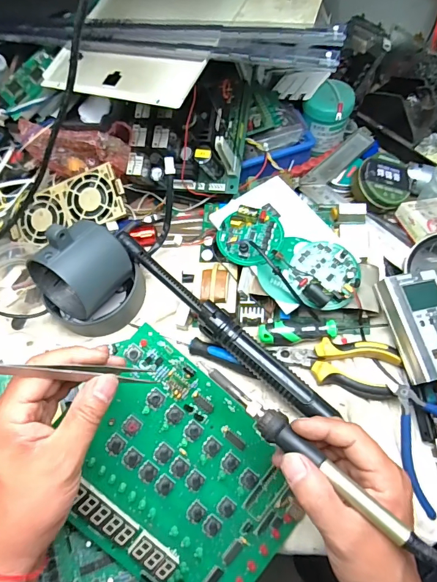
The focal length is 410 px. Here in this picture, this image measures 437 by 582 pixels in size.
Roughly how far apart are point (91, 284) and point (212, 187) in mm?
185

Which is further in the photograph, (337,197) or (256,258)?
(337,197)

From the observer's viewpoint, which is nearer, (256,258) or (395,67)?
(256,258)

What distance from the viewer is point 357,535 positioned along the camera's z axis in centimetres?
26.3

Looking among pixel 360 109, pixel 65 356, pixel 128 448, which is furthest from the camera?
pixel 360 109

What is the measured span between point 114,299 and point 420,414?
0.331m

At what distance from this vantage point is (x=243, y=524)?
352mm

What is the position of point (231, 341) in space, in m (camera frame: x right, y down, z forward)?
(0.013, 0.049, 0.396)

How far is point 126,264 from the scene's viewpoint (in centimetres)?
43.3

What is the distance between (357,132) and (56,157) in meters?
0.385

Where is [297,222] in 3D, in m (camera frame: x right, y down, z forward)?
(0.088, -0.076, 0.450)

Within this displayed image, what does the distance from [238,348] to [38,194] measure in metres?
0.302

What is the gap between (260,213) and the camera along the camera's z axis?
0.436m

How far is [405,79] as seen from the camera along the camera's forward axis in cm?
52.9

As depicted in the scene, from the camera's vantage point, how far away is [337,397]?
15.59 inches

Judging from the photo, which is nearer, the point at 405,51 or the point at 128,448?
the point at 128,448

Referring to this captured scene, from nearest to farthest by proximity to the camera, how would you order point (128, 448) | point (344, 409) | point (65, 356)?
point (65, 356) → point (128, 448) → point (344, 409)

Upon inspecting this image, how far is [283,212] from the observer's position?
1.488 ft

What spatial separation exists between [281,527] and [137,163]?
0.398 m

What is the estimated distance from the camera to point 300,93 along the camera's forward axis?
1.659 feet

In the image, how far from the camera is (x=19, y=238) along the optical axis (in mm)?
487

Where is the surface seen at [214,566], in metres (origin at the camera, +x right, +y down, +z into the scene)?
(-0.003, 0.234, 0.344)

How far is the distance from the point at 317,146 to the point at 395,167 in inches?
4.18
